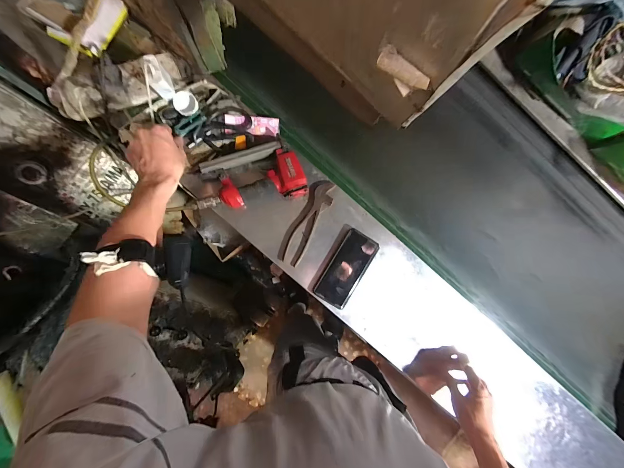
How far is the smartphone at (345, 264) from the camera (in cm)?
62.3
